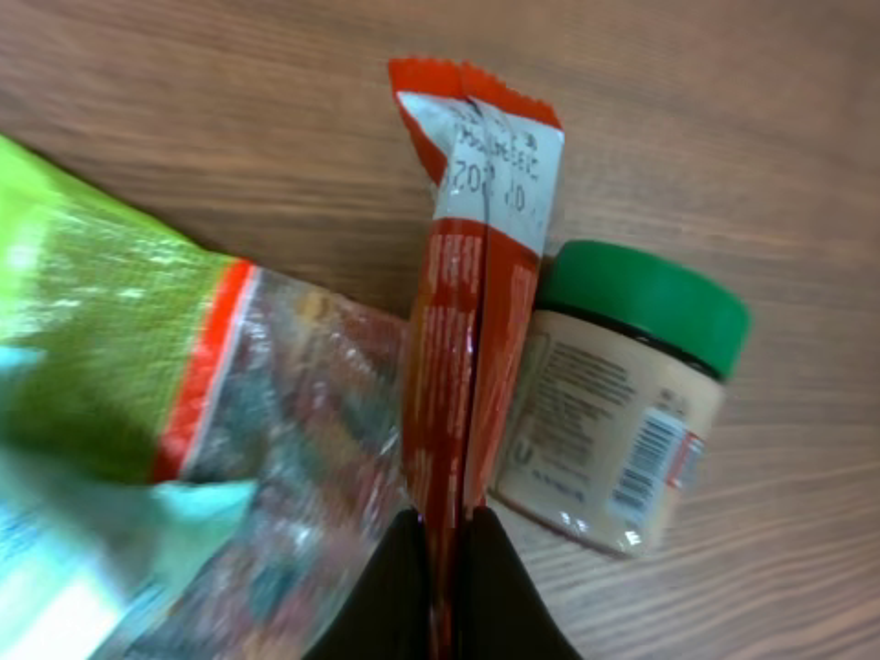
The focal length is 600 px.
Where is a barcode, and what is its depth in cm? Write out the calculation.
Position in the image: (660, 433)
Edge pixels: (625, 517), (669, 414)
Size in pixels = √((669 − 625)² + (517 − 414)²) = 112 px
Real size ≈ 3.1 cm
Depth = focal length × real size ÷ size in pixels = 600 × 3.1 ÷ 112 = 16.6 cm
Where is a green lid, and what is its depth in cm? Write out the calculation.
Position in the image: (607, 281)
Edge pixels: (555, 263), (744, 338)
Size in pixels = √((744 − 555)² + (338 − 263)²) = 203 px
Real size ≈ 6.0 cm
Depth = focal length × real size ÷ size in pixels = 600 × 6.0 ÷ 203 = 17.7 cm
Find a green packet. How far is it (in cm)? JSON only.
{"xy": [209, 358], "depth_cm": 15.2}
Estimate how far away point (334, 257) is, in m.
0.181
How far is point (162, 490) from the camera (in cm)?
14.0
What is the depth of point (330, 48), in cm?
17.0
